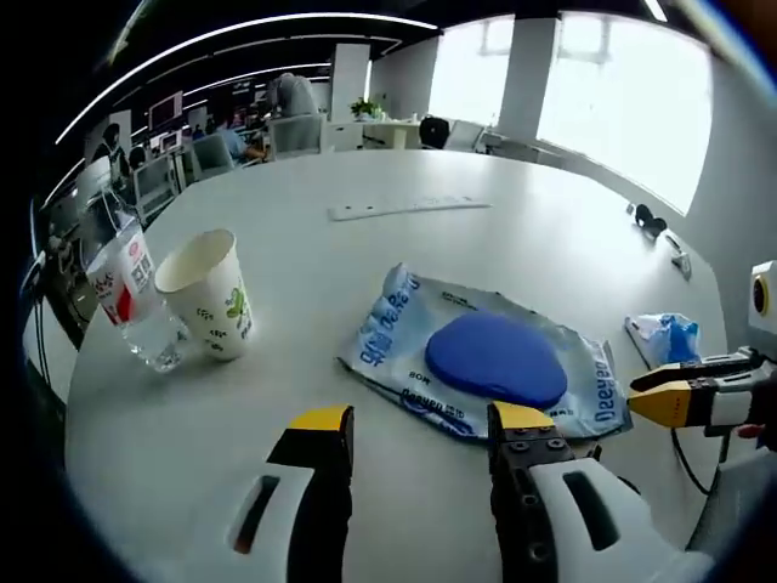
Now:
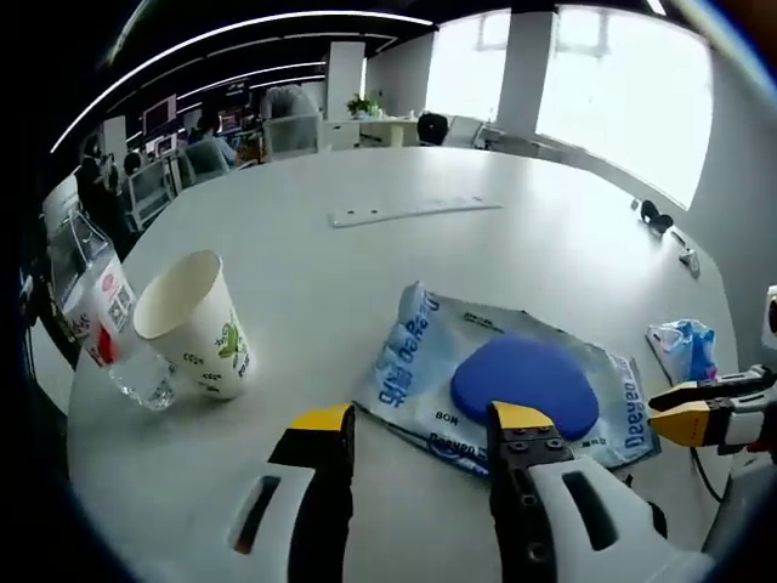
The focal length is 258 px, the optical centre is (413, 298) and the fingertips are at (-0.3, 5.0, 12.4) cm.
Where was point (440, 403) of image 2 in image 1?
[414, 365]
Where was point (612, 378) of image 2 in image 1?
[583, 357]
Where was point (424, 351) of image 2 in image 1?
[404, 322]
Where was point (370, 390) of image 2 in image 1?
[354, 350]
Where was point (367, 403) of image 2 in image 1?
[350, 361]
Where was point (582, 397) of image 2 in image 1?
[550, 372]
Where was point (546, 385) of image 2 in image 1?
[515, 358]
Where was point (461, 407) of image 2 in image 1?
[434, 371]
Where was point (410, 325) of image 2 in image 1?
[391, 299]
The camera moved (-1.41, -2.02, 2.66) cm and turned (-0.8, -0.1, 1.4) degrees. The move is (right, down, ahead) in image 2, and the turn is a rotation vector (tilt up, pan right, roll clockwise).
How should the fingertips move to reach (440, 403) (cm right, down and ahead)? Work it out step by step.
Same point in image 1: (414, 365)
Lens distortion: too large to triangulate
Estimated depth ≈ 14.7 cm
Right of the camera ≈ 1.6 cm
Down from the camera ≈ 6.4 cm
Offset = (right, down, depth) − fingertips = (1.6, 6.4, 14.7) − (-0.3, 5.0, 12.4) = (1.9, 1.4, 2.3) cm
Between the fingers? no
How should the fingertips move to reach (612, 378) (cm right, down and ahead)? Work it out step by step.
Same point in image 1: (583, 357)
Lens distortion: too large to triangulate
Estimated depth ≈ 15.6 cm
Right of the camera ≈ 16.2 cm
Down from the camera ≈ 6.5 cm
Offset = (right, down, depth) − fingertips = (16.2, 6.5, 15.6) − (-0.3, 5.0, 12.4) = (16.5, 1.5, 3.2) cm
Between the fingers? no
